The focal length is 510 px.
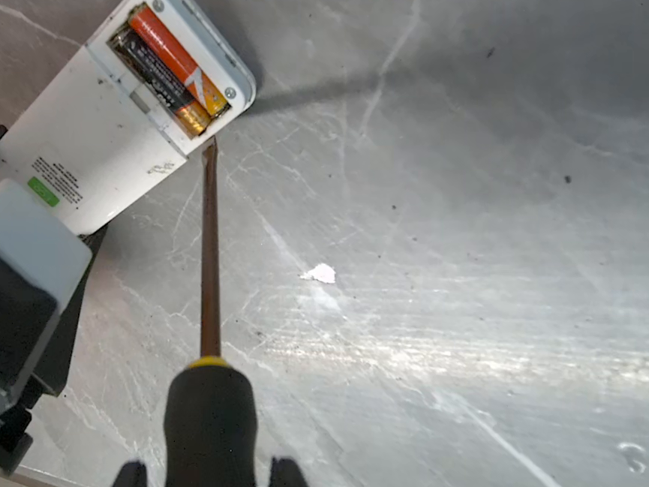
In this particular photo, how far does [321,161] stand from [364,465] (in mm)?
113

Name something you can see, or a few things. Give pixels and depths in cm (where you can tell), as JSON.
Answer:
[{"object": "black-and-yellow-handled screwdriver", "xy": [210, 261]}, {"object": "tiny white chip", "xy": [320, 274], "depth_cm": 19.7}]

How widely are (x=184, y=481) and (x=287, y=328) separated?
0.428ft

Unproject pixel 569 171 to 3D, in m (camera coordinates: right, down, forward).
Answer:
(0.066, -0.020, 0.163)

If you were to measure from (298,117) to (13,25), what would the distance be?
0.515 ft

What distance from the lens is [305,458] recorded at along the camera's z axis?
0.223 meters

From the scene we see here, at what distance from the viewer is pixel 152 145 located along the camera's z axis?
0.591 feet

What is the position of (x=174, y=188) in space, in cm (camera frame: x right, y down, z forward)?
(-6.6, -2.2, 20.9)

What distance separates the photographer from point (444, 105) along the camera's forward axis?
0.167 meters

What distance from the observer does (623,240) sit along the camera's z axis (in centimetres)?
16.4

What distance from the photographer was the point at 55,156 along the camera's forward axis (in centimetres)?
18.6

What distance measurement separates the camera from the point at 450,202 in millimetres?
175

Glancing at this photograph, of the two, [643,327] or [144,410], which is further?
[144,410]

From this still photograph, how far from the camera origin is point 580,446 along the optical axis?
0.185 meters

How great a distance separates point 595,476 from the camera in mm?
186

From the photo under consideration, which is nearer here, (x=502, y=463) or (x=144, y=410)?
(x=502, y=463)

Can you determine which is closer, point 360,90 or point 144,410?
point 360,90

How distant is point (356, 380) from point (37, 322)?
0.129 metres
